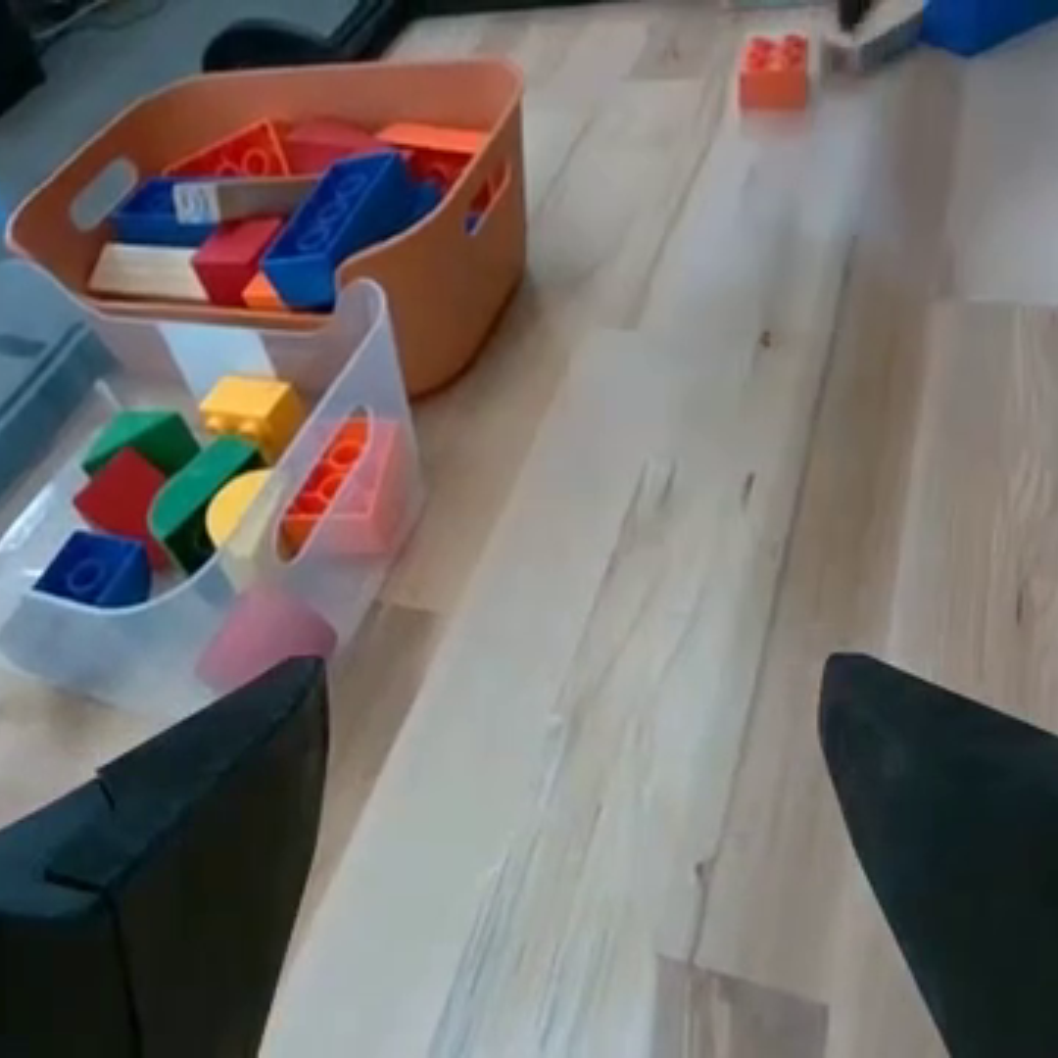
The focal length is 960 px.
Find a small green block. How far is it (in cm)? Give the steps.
Position in the image: (230, 456)
Opposite edges: (169, 551), (235, 436)
Span in pixels = sqrt((235 - 169)^2 + (551 - 436)^2) = 133 px
Actual span ≈ 4.7 cm
Depth = focal length * actual span / span in pixels = 960 * 4.7 / 133 = 33.9 cm
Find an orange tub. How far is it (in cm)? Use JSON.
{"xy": [448, 268], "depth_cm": 35.2}
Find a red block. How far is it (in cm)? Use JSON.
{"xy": [224, 263], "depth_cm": 36.5}
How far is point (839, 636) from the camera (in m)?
0.278
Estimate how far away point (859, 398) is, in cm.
33.8
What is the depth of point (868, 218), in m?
0.404
